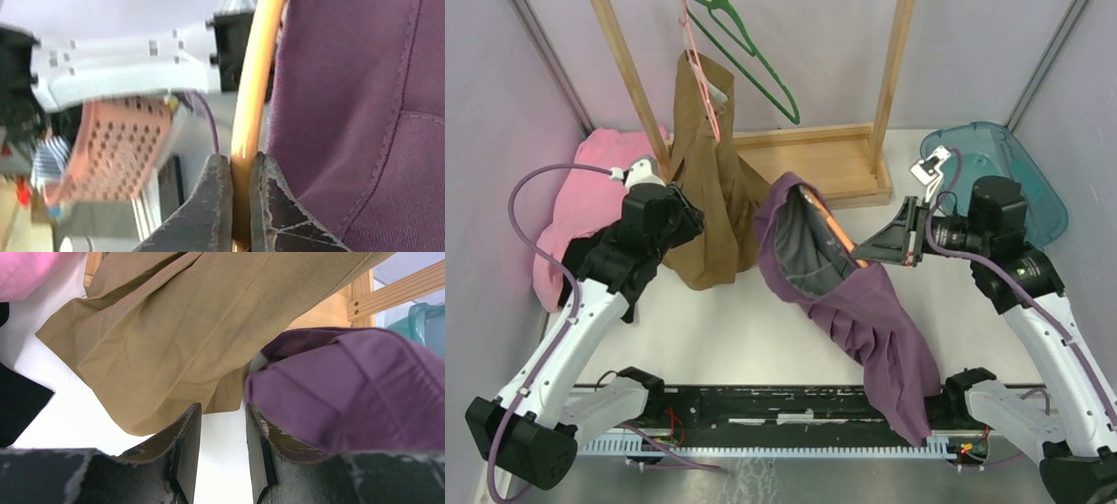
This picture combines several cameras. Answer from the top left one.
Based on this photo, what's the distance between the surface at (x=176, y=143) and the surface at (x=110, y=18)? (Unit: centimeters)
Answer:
26.0
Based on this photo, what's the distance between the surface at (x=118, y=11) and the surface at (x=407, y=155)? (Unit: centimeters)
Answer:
77.0
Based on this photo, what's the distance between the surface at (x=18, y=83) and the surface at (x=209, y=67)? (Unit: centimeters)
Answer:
19.1
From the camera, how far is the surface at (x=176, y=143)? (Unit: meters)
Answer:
1.013
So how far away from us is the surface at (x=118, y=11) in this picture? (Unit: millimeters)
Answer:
879
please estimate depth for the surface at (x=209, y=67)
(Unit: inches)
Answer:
22.4
